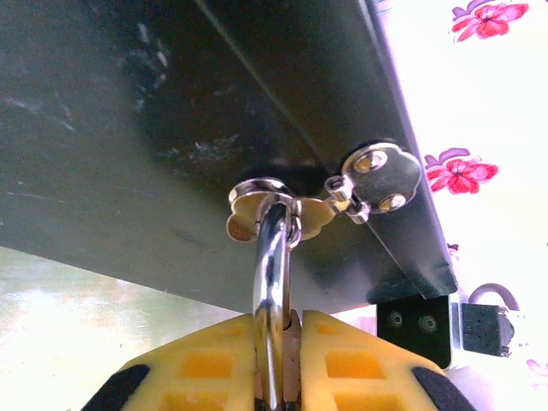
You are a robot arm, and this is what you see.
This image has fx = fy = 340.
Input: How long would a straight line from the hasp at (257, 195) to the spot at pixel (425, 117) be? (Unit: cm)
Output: 64.5 cm
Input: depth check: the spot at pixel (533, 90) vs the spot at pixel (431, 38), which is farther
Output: Farther: the spot at pixel (431, 38)
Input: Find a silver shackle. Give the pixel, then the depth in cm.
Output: (271, 257), 6.1 cm
